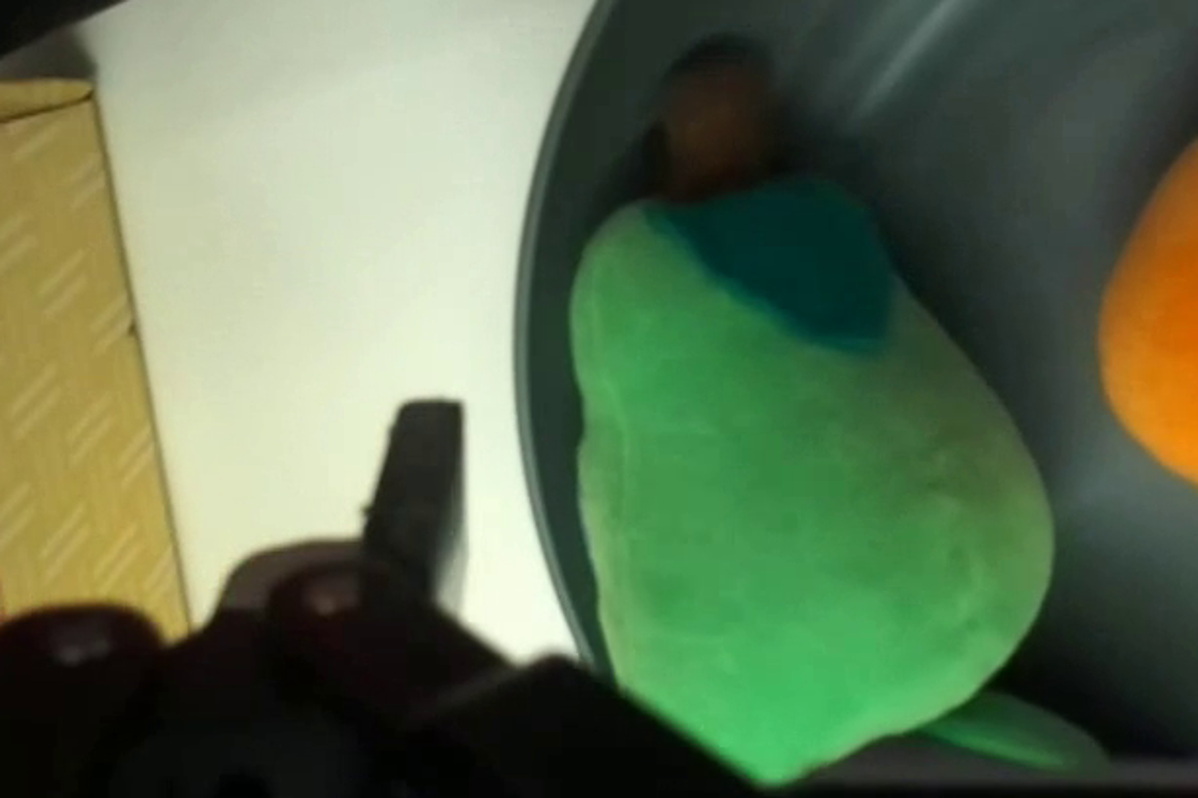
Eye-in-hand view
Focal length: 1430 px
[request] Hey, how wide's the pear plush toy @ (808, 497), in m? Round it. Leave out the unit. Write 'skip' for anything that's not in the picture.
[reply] 0.05
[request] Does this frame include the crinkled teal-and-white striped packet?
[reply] Nope.
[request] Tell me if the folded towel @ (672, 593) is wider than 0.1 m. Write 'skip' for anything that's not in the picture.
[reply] skip
